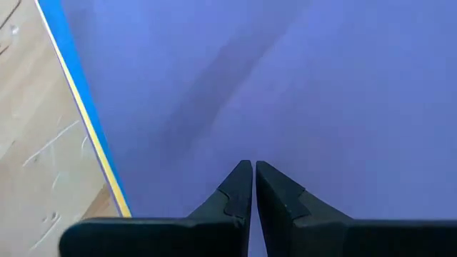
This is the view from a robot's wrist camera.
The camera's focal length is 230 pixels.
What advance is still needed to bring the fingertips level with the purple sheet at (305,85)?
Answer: It's 3.3 centimetres.
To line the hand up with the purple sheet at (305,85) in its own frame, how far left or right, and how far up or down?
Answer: The gripper should go 3.2 centimetres to the right and 3.5 centimetres up.
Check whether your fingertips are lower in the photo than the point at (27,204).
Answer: No.
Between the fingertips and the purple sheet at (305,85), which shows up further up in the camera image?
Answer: In the camera image, the purple sheet at (305,85) appears further up.
